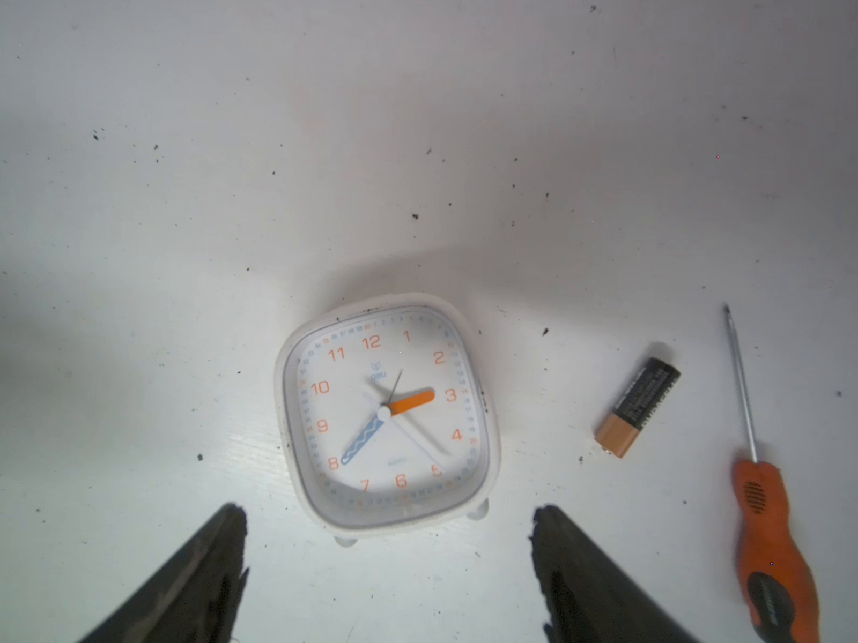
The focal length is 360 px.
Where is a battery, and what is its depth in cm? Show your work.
Pixel: (638, 408)
Edges: (605, 449), (665, 363)
Size in the image = √((665 − 605)² + (449 − 363)²) = 105 px
Real size ≈ 4.8 cm
Distance = focal length × real size ÷ size in the image = 360 × 4.8 ÷ 105 = 16.5 cm
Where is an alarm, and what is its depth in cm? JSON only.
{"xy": [387, 415], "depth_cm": 15.3}
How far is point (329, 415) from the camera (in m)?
0.160
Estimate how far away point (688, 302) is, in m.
0.181
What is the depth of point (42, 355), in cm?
20.1
